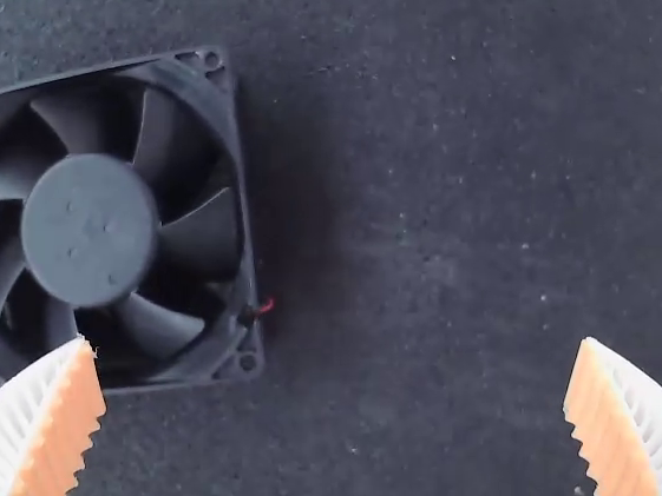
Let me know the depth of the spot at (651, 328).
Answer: Roughly 21.9 cm from the viewpoint.
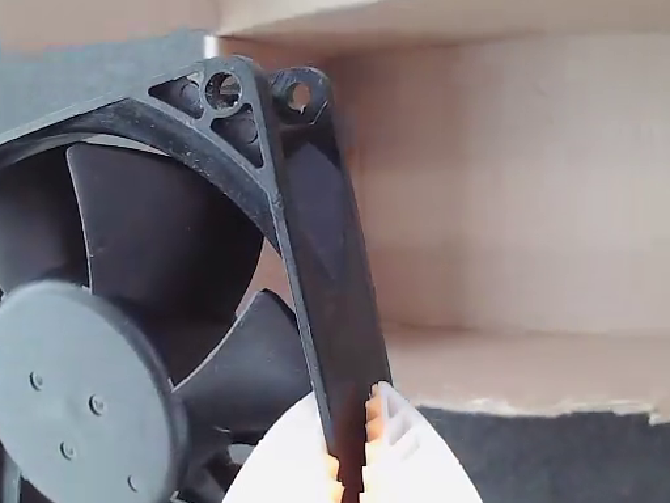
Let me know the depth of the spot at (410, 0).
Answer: Roughly 21.1 cm from the viewpoint.
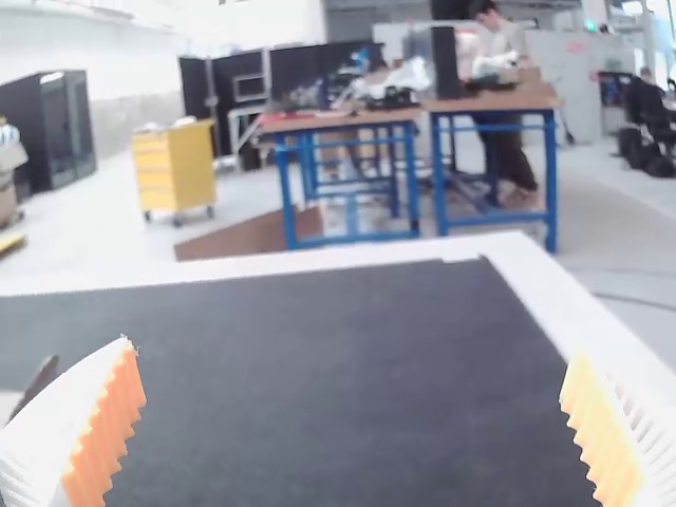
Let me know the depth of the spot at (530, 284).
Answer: Roughly 86.5 cm from the viewpoint.
